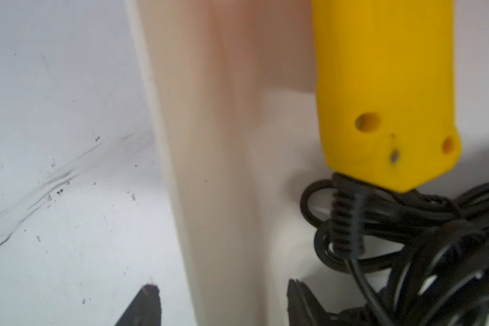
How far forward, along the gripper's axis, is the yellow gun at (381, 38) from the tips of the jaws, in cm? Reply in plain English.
I'd say 0.8 cm.
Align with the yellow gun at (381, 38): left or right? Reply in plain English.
Looks like right.
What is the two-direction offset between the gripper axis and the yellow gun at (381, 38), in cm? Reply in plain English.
It's 4.1 cm right and 7.8 cm up.
